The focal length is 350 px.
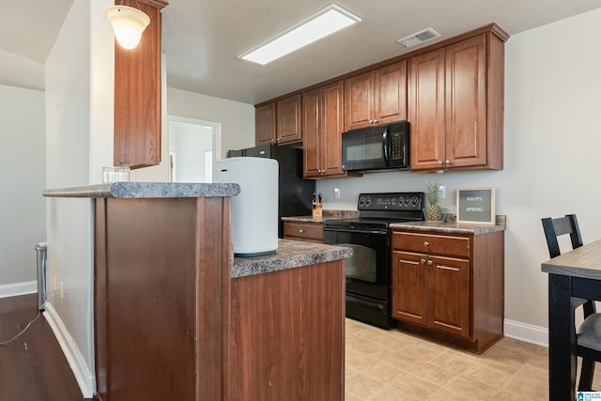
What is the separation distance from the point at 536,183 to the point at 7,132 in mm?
5298

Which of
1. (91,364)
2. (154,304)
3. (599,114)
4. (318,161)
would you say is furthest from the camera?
(318,161)

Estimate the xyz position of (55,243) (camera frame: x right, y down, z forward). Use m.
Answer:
(-2.07, 0.37, 2.98)

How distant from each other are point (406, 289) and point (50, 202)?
10.6 feet

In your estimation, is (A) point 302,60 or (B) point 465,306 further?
(A) point 302,60

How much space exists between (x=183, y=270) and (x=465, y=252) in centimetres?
216

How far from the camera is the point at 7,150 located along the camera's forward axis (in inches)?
156

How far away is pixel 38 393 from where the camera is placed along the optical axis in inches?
81.4

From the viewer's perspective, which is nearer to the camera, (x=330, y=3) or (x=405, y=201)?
(x=330, y=3)

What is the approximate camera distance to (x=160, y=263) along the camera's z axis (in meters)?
1.10

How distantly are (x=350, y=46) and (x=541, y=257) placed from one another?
89.0 inches

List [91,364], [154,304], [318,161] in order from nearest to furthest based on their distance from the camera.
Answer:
[154,304], [91,364], [318,161]

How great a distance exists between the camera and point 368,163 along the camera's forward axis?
3410 mm

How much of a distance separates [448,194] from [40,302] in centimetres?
407

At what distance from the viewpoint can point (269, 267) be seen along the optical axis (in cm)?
109

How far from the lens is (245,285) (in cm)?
105

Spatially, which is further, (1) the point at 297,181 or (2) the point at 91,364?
(1) the point at 297,181

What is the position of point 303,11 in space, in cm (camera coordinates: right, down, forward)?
(2, -130, 242)

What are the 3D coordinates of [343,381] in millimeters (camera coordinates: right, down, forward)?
(167, 708, 1376)

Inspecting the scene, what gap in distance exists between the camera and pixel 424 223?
300 cm

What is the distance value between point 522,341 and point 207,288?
9.18 feet

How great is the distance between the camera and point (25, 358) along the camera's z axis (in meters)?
2.48

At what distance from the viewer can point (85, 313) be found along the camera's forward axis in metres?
2.07
